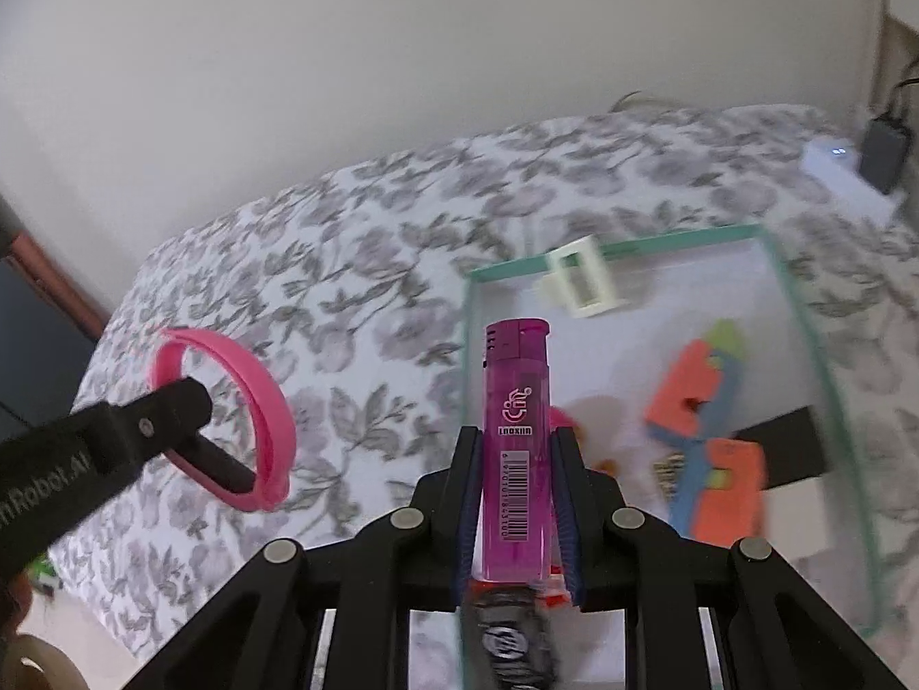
In reality, the cream plastic clip is 5.1 centimetres wide.
In the real scene, the cream plastic clip seen at (582, 281) and the translucent magenta plastic lighter seen at (517, 448) are separated by 19.3 centimetres, point to point.
Between the cream plastic clip and the translucent magenta plastic lighter, the object deeper in the scene is the cream plastic clip.
